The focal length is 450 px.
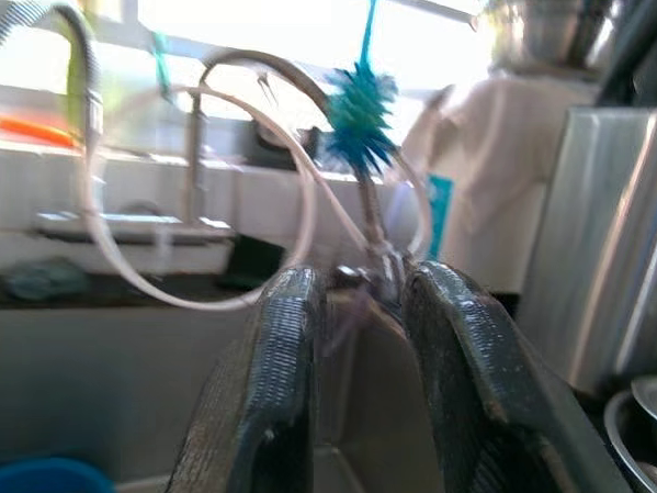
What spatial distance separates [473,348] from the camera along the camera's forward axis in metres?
0.063

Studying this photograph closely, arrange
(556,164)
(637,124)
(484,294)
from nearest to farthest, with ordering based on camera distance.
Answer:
(484,294), (637,124), (556,164)

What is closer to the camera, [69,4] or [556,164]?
[69,4]

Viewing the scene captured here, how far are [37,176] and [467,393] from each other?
454 mm

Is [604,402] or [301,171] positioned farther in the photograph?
[301,171]

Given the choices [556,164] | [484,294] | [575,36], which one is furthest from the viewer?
[575,36]

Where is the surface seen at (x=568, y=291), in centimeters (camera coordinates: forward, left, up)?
(35.7, -19.8, -3.7)

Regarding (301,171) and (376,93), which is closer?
(376,93)

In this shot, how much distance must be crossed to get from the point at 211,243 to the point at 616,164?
369 millimetres

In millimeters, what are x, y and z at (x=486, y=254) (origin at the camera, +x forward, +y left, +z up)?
(466, -169, -8)

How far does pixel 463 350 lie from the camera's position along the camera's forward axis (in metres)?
0.064

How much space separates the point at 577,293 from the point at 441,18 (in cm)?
38.3

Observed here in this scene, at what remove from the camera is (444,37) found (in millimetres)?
555

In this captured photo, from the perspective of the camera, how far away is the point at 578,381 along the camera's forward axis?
346 millimetres

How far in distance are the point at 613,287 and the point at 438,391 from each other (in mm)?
326

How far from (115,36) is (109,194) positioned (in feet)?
0.497

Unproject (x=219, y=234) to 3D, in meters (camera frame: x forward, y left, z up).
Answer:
(0.459, 0.113, 0.012)

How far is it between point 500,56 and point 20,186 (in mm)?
504

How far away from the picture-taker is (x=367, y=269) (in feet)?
1.251

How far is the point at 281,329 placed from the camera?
68 millimetres

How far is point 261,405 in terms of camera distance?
0.056 meters

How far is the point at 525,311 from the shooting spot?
39.5cm

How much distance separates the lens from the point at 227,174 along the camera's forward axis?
467mm
